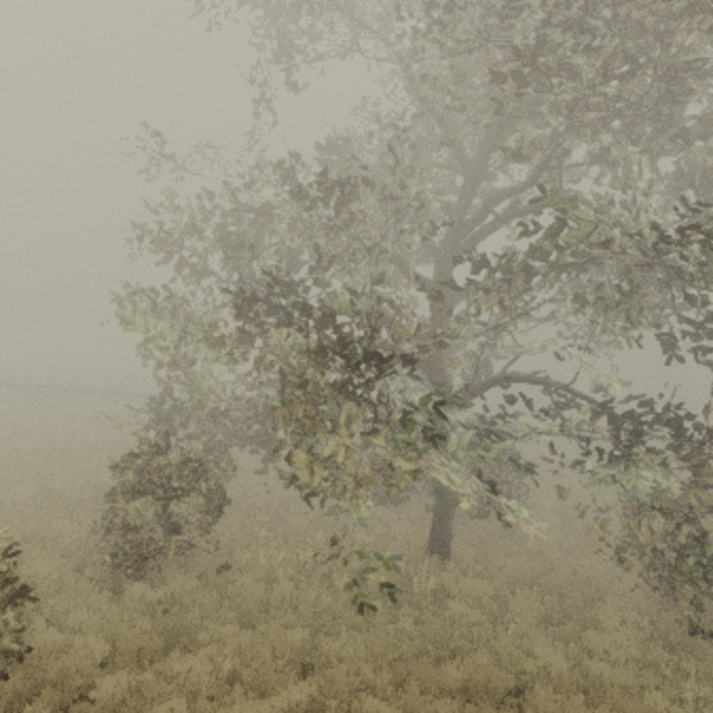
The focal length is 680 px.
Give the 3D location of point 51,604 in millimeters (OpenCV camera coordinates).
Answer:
(-4730, 3794, 10195)

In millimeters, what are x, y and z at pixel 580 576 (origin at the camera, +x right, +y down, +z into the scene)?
(4503, 4490, 14970)

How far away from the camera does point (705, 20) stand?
7609 mm

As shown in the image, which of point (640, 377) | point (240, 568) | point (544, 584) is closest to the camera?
point (240, 568)

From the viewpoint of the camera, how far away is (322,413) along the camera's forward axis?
966 cm

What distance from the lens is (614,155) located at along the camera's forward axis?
10.8m

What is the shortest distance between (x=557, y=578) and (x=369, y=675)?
242 inches

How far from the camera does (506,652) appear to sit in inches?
414

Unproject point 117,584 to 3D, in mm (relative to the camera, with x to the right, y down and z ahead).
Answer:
(-4320, 4054, 11933)

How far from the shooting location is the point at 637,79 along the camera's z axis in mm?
9328

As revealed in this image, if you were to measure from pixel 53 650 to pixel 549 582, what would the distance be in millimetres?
9495

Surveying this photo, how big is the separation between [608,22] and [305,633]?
9.96 m

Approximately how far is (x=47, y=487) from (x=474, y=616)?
1088 cm

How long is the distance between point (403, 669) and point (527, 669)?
2005 millimetres

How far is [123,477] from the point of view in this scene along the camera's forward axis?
1184cm

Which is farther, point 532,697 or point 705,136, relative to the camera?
point 705,136

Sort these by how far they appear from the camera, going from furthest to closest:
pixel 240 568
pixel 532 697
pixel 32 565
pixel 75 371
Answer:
pixel 75 371 > pixel 240 568 > pixel 32 565 > pixel 532 697

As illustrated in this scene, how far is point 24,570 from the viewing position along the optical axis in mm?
10725

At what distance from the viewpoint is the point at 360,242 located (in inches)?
441

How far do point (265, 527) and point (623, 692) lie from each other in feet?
24.0

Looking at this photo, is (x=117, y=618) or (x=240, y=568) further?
(x=240, y=568)

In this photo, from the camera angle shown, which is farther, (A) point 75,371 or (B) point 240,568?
(A) point 75,371
